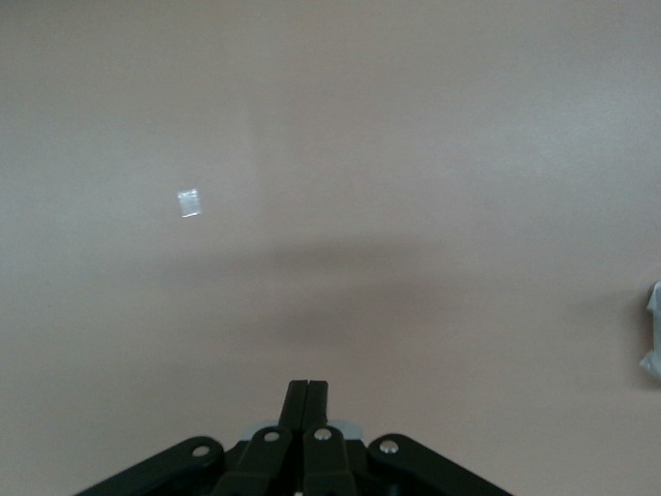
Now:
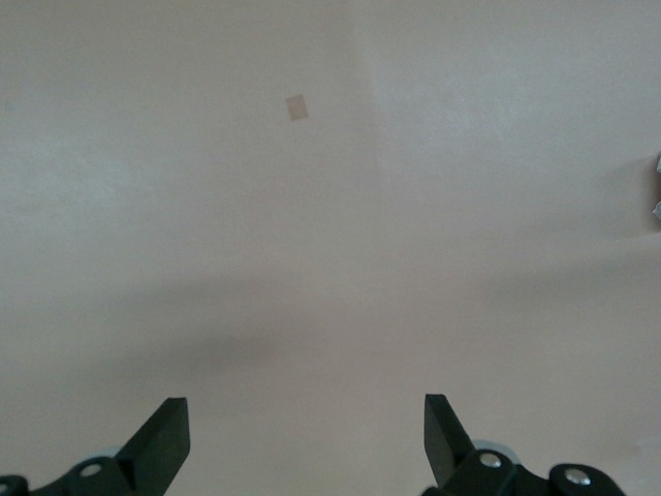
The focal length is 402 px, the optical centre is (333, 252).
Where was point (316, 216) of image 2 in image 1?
[210, 323]
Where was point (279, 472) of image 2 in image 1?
out of view
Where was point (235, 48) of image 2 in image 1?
[130, 138]
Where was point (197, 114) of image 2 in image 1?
[94, 206]
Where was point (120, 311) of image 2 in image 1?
[26, 395]
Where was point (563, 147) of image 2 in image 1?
[511, 268]
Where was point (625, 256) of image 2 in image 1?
[599, 417]
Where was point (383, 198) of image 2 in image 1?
[282, 312]
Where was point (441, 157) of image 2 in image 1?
[350, 270]
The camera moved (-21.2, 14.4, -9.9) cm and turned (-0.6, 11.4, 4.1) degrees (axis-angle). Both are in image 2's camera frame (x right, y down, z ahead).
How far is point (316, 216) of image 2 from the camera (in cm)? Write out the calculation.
Same point in image 1: (210, 323)
Lens distortion: small
Corrected for the turn = (210, 323) rotated by (0.6, -11.4, -4.1) degrees = (122, 337)
Shift in x = 122 − 316 = -194 px
Pixels from centre = 122 − 333 = -211 px
Depth = (focal length × move right − pixels from centre × move ahead) / shift = (402 × (-21.2) − (-211) × (-9.9)) / (-194) = (-8522.4 − 2088.9) / (-194) = -10611.3 / (-194) = 54.7 cm
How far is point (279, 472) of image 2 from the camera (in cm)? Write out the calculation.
Same point in image 1: out of view, so can't triangulate
Estimated depth ≈ 60.2 cm
